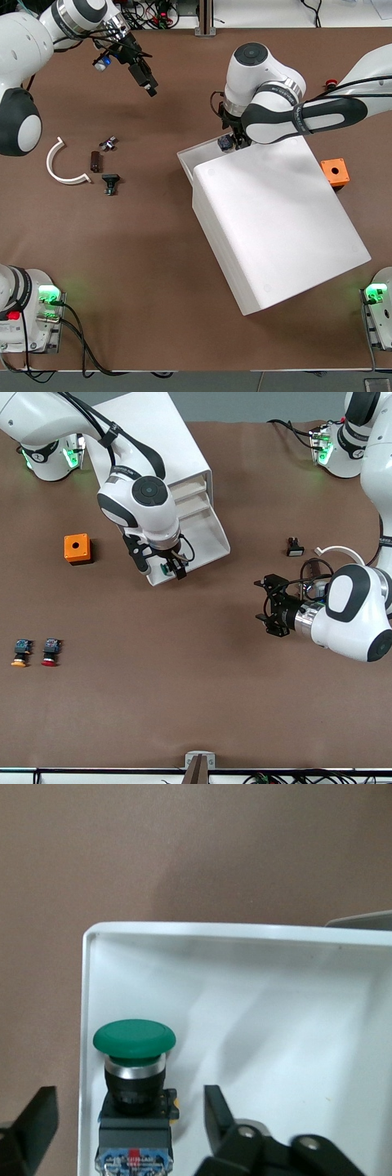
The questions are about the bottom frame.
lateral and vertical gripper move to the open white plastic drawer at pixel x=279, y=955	0.071 meters right and 0.073 meters up
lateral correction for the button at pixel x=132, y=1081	0.003 meters right
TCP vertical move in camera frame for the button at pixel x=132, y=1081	up
